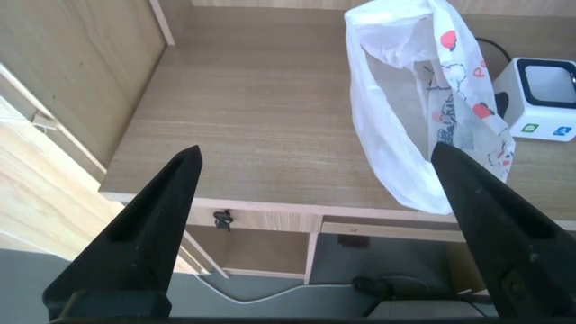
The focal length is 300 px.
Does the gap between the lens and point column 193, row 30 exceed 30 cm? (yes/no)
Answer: yes
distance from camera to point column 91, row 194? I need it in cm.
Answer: 49.1
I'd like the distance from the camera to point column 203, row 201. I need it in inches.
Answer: 16.0
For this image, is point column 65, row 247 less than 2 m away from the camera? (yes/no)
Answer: yes
